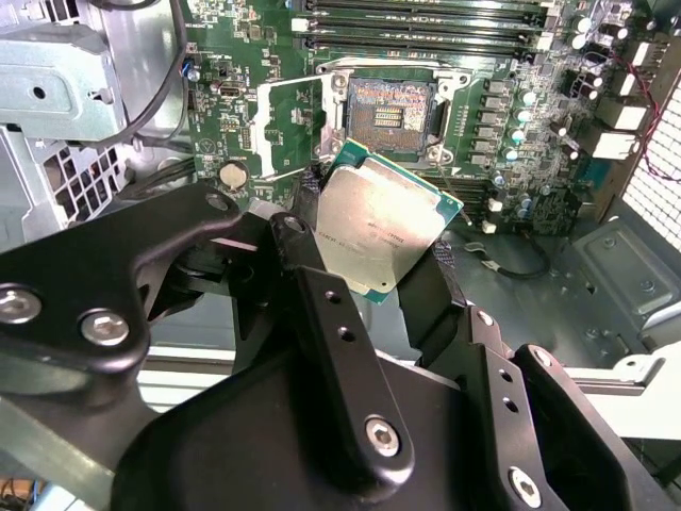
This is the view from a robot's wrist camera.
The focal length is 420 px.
> Can you estimate how far the cpu cover at pixel (287, 121) is from the surface at (421, 481)? A rough figure will do.
Just about 11 in.
> how far is it the surface at (215, 166) to the surface at (676, 382)
A rough figure will do.
roughly 13 in
> How far does the cpu cover at pixel (287, 121) lie from the point of view of this shot? A rough figure will do.
Looks like 12 in.
> Quick one: the surface at (215, 166) nearer the lens than the surface at (417, 312)? Reply YES or NO.
NO
> Which is closer to the camera if you compare the surface at (190, 88) and the surface at (676, 382)?
the surface at (676, 382)
> From the camera's point of view, is the surface at (646, 172) or the surface at (276, 402) farther away?
The surface at (646, 172) is farther.
> what depth is the surface at (421, 481) at
A rough figure will do.
Approximately 3 in.
